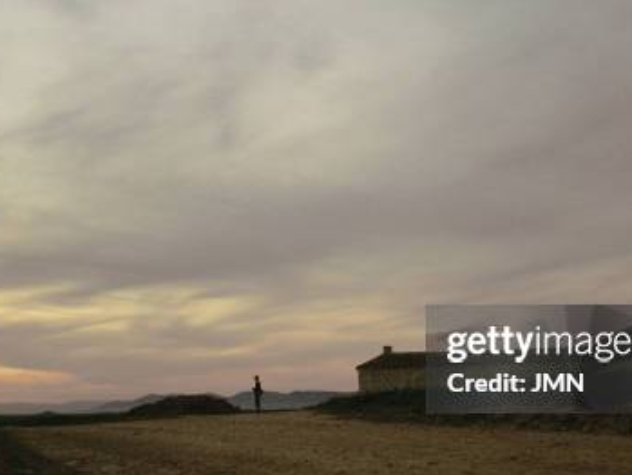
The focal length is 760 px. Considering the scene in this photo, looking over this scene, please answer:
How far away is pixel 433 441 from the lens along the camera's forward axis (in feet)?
84.9

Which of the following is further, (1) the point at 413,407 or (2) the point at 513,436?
(1) the point at 413,407

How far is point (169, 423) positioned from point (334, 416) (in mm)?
9940

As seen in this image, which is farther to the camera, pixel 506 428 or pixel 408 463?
pixel 506 428

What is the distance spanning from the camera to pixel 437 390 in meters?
48.3

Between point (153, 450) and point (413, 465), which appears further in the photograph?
point (153, 450)

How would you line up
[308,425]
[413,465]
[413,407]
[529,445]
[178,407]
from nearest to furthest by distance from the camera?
[413,465] → [529,445] → [308,425] → [413,407] → [178,407]

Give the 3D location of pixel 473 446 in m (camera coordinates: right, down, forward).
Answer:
(4.88, 6.49, 23.38)

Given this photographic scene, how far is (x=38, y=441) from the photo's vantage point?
3171cm

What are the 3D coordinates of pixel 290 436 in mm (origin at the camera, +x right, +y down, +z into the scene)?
(-984, 7771, 29597)

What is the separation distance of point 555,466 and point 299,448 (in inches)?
348

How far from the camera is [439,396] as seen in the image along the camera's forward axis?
1822 inches

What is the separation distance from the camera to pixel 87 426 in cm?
4400

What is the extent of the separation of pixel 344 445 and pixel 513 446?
5.47 m

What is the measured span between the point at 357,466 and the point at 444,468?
86.4 inches

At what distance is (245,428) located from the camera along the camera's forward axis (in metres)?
34.8

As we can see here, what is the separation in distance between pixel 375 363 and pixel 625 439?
4484cm

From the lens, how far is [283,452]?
23.0 meters

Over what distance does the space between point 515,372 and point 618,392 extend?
12.1 m

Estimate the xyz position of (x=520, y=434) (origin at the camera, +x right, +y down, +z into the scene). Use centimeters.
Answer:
(754, 725, 2776)

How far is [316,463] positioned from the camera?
19.9 m

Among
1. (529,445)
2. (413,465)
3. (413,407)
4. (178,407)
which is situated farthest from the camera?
(178,407)

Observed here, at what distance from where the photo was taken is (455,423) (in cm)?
3533
